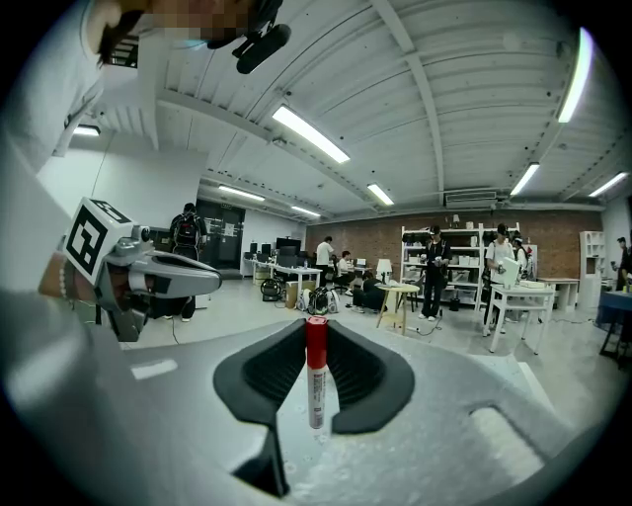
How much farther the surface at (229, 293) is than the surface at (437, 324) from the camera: 121 centimeters.
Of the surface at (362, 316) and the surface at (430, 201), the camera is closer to the surface at (362, 316).
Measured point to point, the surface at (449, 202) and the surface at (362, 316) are 339 centimeters apart.
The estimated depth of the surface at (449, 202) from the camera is 283 centimeters.
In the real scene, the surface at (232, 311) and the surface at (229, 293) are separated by 111 centimeters, point to point.
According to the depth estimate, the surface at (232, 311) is 224 centimeters from the camera.
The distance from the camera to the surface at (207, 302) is 223 centimeters.
